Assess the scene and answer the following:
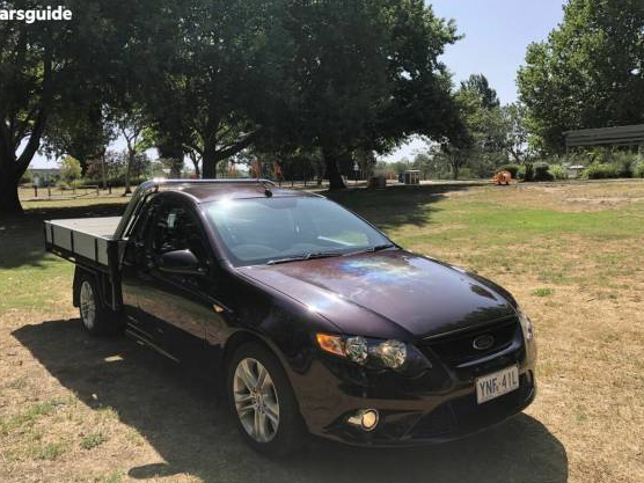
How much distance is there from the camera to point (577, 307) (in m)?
6.75

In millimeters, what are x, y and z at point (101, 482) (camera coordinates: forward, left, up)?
(3282, 1264, -1380)

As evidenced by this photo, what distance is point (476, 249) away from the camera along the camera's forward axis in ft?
37.2

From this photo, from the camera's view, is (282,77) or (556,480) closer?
(556,480)

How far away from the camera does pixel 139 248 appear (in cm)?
498

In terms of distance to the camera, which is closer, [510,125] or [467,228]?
[467,228]

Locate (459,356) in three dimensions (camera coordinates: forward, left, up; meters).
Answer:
(3.21, -0.76, -0.64)

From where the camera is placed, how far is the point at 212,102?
2139 cm

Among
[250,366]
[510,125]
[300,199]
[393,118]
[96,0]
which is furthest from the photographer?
[510,125]

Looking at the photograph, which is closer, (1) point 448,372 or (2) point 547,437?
(1) point 448,372

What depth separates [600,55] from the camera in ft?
137

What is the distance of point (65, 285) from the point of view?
29.6ft

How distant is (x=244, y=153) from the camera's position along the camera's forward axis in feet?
188

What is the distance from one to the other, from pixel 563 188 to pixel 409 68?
1273cm

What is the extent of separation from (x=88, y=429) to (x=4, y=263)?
8.59 m

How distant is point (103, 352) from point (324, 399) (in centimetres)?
337

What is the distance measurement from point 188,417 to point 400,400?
1.83 meters

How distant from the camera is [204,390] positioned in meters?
4.56

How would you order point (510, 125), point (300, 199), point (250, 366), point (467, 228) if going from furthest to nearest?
point (510, 125), point (467, 228), point (300, 199), point (250, 366)

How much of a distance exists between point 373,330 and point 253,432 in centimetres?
110

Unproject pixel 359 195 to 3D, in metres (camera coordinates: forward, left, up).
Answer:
(27.85, -1.81, 2.22)

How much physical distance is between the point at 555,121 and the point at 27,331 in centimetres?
4487

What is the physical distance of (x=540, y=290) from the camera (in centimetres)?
764
